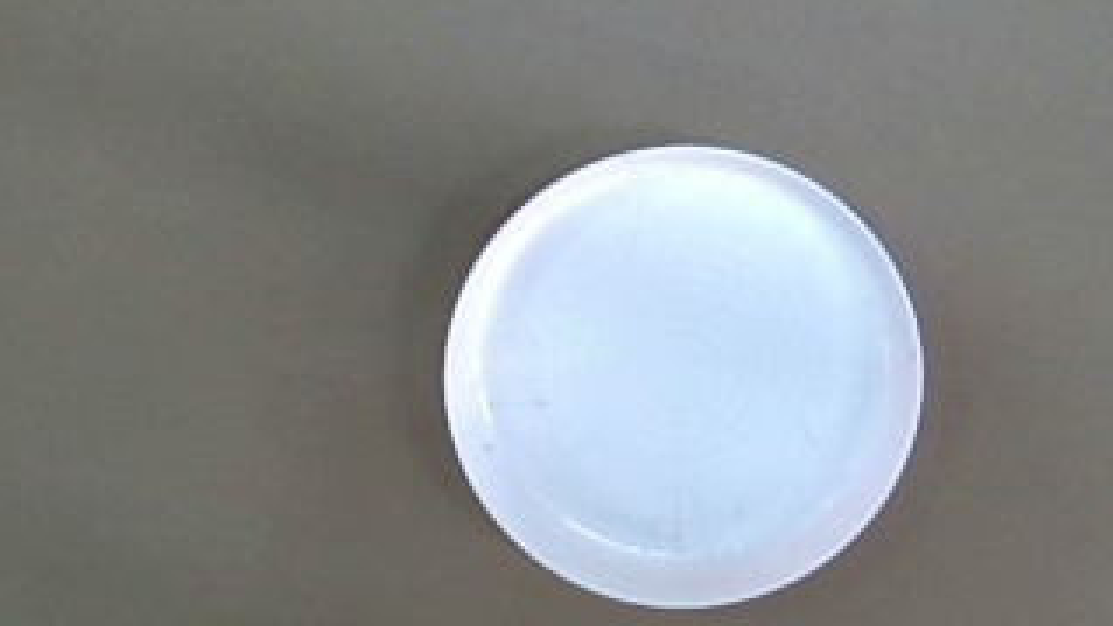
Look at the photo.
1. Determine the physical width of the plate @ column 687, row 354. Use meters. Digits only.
0.183
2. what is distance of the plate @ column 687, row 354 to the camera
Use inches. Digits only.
20.9
